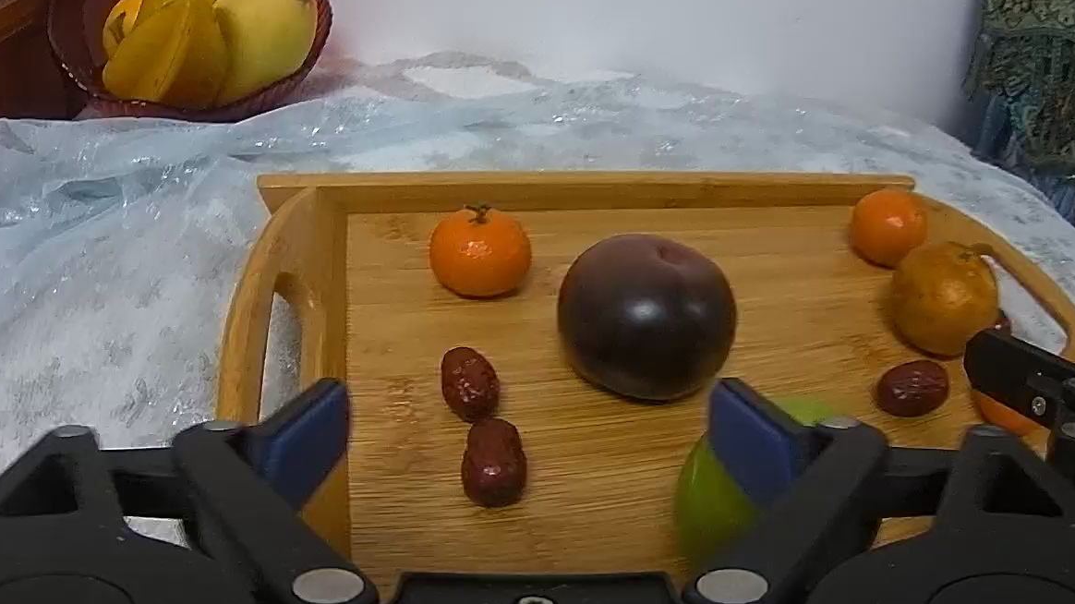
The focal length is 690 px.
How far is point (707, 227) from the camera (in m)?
0.345
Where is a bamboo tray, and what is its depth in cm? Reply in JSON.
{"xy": [317, 193], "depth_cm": 30.4}
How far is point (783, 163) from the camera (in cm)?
46.1
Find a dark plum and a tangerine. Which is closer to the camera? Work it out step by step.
Dark plum: pixel (646, 315), depth ≈ 22.0 cm
Tangerine: pixel (480, 253), depth ≈ 26.6 cm
Compare the depths: 22.0 < 26.6
Closer: dark plum
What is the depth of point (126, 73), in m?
0.377
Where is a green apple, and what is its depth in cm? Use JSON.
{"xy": [709, 507], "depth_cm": 16.2}
